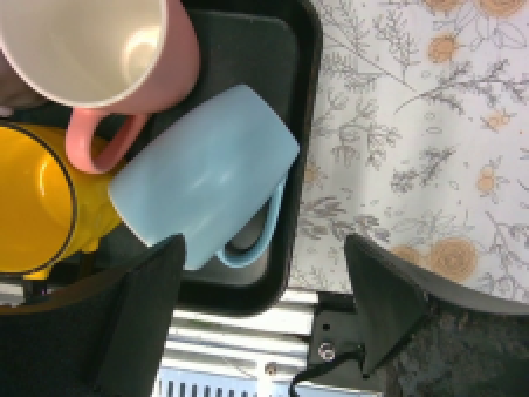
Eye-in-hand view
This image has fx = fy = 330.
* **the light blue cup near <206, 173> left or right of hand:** Left.
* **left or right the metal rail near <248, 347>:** Left.
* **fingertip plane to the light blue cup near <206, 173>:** 4.7 cm.
